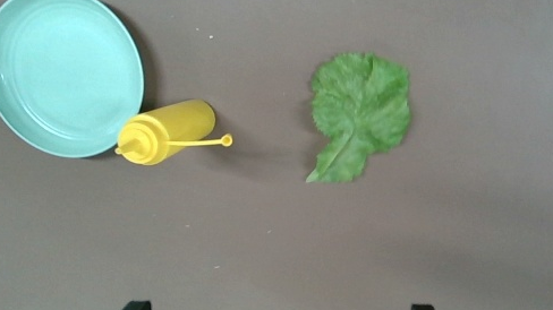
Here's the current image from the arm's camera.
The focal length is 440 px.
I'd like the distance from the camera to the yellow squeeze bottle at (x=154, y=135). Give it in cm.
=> 39.0 centimeters or so.
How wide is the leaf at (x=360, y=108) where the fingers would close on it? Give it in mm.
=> Best guess: 110 millimeters.
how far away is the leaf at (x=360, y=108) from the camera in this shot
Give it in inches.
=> Depth: 19.8 inches.
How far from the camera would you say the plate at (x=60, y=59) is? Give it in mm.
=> 528 millimeters, roughly.
